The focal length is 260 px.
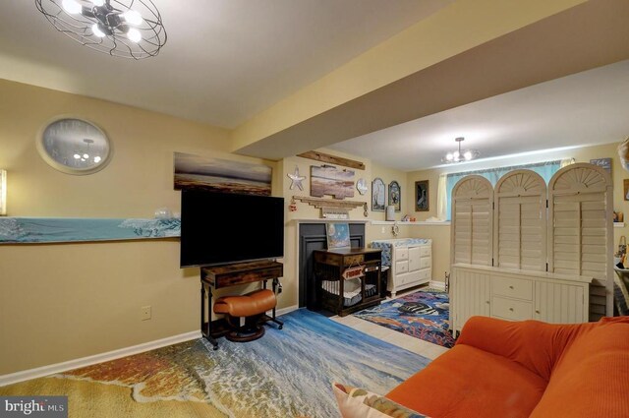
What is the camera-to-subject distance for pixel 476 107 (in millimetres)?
2611

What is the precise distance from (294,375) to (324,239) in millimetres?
2083

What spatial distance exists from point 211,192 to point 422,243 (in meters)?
3.89

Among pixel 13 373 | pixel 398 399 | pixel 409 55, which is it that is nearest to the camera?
pixel 398 399

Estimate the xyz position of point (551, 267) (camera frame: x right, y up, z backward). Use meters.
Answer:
(2.23, -0.54, -2.47)

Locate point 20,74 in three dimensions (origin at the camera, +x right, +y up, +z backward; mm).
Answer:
(-2299, 1052, -2053)

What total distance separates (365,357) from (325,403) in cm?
74

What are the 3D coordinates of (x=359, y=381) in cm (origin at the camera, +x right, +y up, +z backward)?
(36, -140, -214)

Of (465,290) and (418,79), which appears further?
(465,290)

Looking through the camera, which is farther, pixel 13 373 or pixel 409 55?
pixel 13 373

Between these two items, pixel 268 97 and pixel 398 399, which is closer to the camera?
pixel 398 399

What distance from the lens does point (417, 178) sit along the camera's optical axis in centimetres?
579

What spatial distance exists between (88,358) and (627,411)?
3378mm

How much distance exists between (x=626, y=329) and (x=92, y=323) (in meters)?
3.65

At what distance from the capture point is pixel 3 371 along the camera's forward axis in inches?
81.5

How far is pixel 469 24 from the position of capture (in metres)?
1.28

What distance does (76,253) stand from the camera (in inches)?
92.5

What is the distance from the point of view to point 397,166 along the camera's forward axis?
18.0 feet

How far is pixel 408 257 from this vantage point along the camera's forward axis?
468 cm

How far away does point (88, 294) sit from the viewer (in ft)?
7.86

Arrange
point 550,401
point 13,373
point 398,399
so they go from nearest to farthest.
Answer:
point 550,401, point 398,399, point 13,373

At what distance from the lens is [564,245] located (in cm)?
242

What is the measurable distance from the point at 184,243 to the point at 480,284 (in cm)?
307
